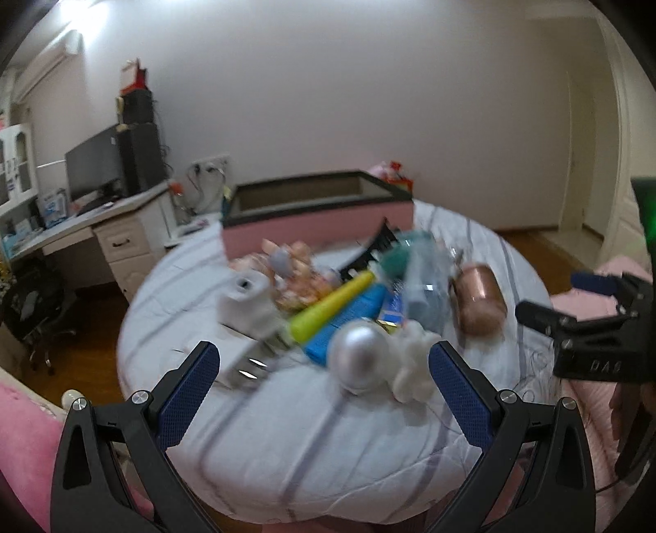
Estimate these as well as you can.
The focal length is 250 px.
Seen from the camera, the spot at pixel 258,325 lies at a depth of 18.6 cm.
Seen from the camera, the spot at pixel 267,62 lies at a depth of 106.0 cm.
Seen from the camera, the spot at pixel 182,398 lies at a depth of 7.2 cm.
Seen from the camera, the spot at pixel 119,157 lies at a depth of 86.5 cm.
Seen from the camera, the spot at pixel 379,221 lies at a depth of 35.5 cm.
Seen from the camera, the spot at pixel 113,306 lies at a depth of 139.7 cm.
